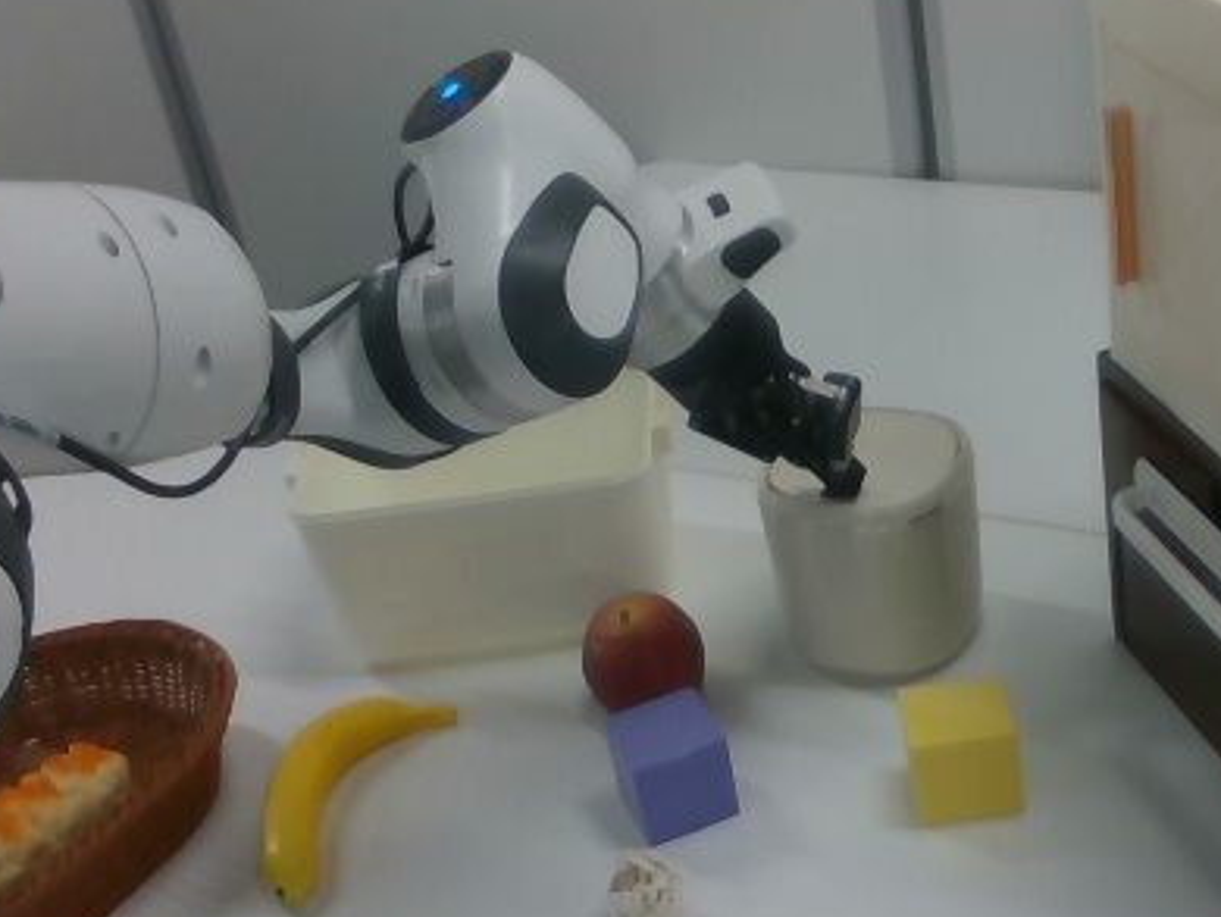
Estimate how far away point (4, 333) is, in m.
0.647
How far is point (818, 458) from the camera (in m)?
1.135
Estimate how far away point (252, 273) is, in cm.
74.5
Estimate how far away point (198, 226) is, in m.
0.727
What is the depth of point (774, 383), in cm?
107.4
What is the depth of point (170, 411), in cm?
71.1
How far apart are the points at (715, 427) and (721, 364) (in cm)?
10.4
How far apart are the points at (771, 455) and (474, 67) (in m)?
0.311
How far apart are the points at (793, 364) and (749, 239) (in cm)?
9.5
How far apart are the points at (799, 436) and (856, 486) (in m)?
0.067
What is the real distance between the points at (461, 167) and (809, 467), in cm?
31.8
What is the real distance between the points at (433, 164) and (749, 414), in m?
0.264
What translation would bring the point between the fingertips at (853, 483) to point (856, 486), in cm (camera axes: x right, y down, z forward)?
0.2, 0.3, -1.4
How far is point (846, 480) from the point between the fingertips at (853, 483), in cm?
1.9
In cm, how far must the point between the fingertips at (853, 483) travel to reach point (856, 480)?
2.1
